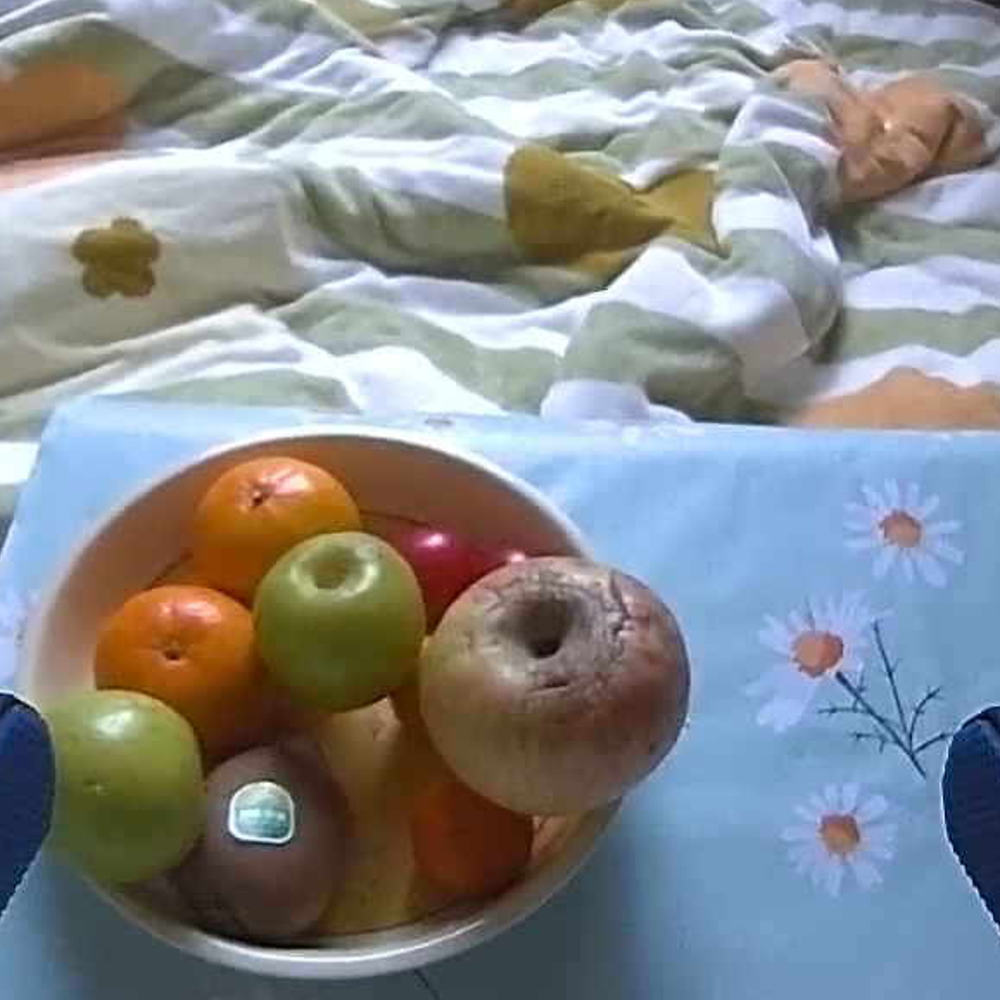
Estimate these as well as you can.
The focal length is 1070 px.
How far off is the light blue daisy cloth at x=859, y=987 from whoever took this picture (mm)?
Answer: It's roughly 285 mm from the lens.
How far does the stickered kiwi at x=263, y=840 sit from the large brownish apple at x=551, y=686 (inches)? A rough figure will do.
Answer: Around 4 in, point to point.
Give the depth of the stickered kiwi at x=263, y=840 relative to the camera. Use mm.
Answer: Estimated at 267 mm.
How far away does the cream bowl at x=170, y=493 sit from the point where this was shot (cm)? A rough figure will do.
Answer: 37 cm or so.
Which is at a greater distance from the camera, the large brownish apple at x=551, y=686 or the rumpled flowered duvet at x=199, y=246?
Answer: My answer is the rumpled flowered duvet.
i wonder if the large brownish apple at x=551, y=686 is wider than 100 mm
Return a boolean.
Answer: False
